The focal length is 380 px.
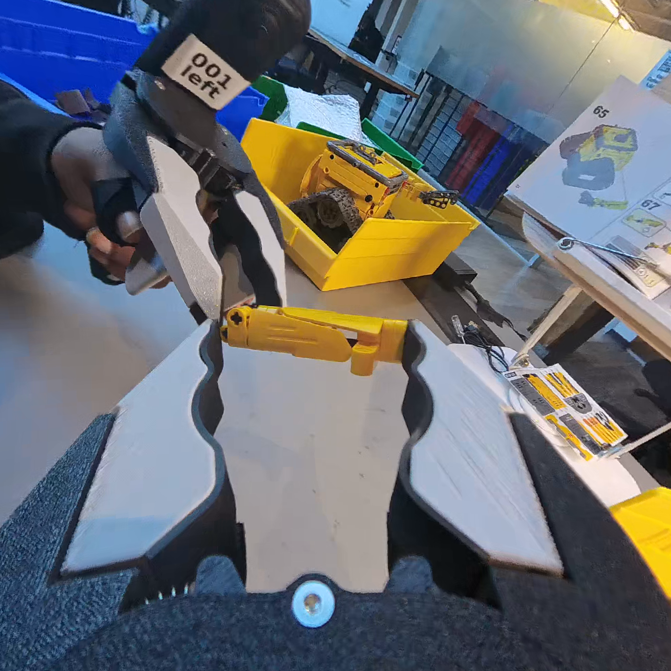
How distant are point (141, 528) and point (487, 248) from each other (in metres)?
4.149

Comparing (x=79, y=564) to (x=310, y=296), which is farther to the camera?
(x=310, y=296)

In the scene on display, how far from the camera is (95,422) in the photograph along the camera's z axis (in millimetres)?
83

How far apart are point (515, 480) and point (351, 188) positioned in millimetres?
450

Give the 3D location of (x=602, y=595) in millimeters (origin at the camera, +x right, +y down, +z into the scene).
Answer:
(40, 39, 56)

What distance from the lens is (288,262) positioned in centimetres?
46.2

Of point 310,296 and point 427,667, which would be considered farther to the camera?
point 310,296

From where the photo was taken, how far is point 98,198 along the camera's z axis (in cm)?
19.0

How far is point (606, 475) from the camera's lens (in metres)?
0.420

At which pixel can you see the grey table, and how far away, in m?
[13, 371], 0.218 m

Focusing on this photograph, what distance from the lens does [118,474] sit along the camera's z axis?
2.79 inches

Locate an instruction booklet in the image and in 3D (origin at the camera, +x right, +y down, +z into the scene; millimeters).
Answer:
[648, 200], at (267, -115, 348)

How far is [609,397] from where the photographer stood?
8.049ft

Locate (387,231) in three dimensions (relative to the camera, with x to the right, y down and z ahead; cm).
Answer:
(5.5, -11.2, 42.3)

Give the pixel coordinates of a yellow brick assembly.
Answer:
(296,331)

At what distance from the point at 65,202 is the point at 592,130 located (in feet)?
1.502

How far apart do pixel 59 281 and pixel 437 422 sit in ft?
1.028

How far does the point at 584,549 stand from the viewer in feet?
0.204

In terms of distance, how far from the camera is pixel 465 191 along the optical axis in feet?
16.076

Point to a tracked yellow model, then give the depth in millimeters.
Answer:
(350, 185), 472 millimeters
